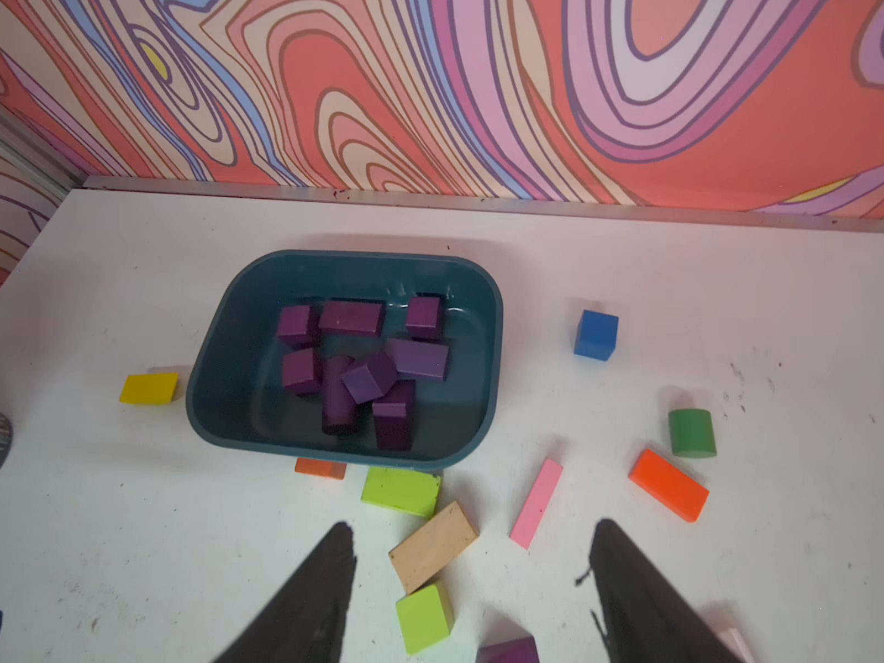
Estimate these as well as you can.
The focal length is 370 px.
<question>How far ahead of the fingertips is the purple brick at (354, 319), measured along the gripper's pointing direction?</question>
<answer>26.7 centimeters</answer>
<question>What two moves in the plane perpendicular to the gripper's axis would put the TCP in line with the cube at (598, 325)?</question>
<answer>right: 10.8 centimeters; down: 5.3 centimeters</answer>
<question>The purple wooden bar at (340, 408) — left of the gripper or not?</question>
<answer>yes</answer>
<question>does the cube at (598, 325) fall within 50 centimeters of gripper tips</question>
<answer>yes</answer>
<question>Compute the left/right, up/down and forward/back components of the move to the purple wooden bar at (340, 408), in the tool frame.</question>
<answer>left: 11.3 centimeters; down: 10.8 centimeters; forward: 19.2 centimeters</answer>
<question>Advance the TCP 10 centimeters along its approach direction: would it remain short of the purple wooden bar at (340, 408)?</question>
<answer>yes</answer>
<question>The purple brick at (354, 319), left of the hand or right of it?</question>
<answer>left</answer>
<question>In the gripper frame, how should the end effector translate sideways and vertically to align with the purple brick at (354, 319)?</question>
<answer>left: 11.7 centimeters; down: 6.5 centimeters</answer>
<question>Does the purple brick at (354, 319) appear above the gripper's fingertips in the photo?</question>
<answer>yes</answer>
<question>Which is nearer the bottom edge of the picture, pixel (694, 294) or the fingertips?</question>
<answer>the fingertips</answer>
